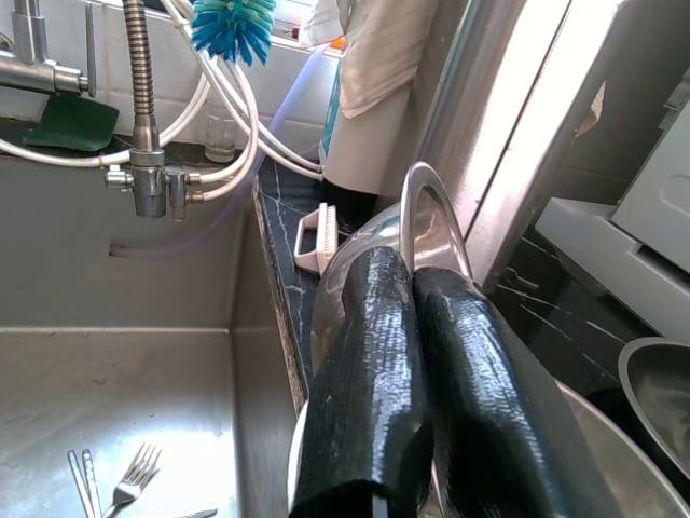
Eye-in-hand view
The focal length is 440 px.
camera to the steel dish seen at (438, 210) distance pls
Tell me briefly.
Approximately 6.7 in.
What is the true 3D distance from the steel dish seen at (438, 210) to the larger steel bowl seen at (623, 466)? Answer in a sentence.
My estimate is 6.6 in.
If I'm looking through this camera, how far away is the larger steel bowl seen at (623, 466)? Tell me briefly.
8.5 in or so.
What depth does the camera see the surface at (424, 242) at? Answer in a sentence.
It's 6.6 in away.
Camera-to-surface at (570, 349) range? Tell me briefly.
About 13.3 in.
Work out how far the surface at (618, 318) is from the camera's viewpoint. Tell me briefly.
Maybe 15.7 in.
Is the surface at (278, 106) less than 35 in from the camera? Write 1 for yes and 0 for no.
1
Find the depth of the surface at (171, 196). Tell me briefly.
Looks like 13.3 in.
